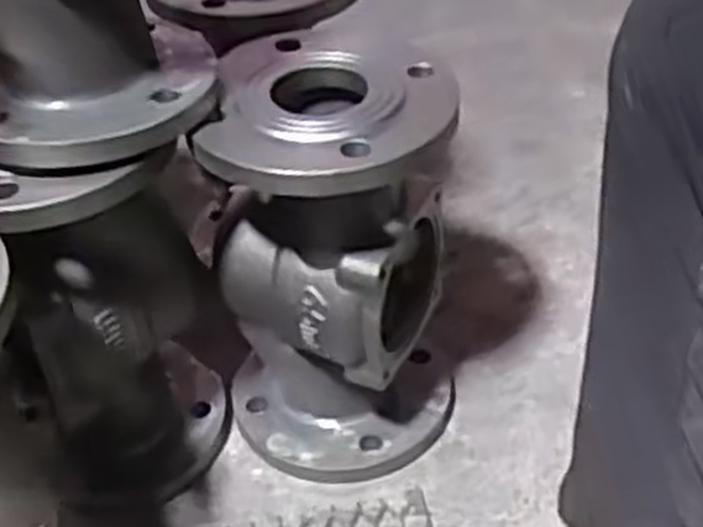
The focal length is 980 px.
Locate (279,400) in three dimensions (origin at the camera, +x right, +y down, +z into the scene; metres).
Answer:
(-0.058, 0.112, 0.796)

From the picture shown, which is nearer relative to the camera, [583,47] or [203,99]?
[203,99]

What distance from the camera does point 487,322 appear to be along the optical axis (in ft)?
2.95

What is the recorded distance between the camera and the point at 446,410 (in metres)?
0.80

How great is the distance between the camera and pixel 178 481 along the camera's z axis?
752 millimetres

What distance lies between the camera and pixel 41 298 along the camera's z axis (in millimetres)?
614

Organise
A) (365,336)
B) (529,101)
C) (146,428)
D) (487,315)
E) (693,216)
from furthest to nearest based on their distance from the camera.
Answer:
(529,101)
(487,315)
(146,428)
(365,336)
(693,216)

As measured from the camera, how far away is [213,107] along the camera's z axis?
615 mm

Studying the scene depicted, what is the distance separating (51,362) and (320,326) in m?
0.18

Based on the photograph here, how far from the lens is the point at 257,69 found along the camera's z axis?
64.8 centimetres

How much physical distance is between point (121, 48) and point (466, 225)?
488 mm

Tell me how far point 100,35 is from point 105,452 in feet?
1.03

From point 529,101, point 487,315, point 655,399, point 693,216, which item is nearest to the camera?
point 693,216

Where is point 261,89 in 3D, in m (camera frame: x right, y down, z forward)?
(-0.058, -0.113, 0.633)

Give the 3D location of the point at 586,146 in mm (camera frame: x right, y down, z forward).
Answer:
(266, -133, 1106)

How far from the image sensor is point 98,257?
0.64 m

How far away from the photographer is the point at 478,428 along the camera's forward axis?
79.6cm

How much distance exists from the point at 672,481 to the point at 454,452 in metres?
0.30

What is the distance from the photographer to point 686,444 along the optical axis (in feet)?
1.56

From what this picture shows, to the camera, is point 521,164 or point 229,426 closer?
point 229,426

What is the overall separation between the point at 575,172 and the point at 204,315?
1.561 ft

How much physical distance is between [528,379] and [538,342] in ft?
0.15

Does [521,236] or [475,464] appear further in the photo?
[521,236]
